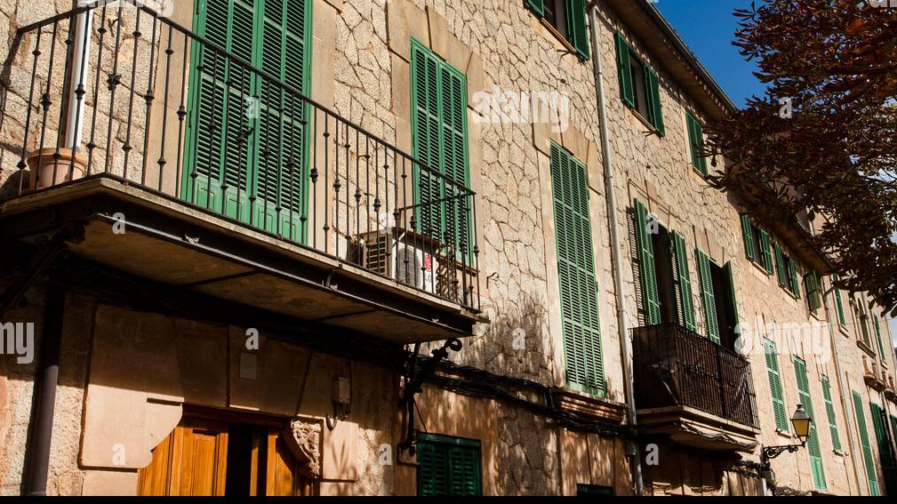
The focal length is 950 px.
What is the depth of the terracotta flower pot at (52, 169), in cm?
513.7
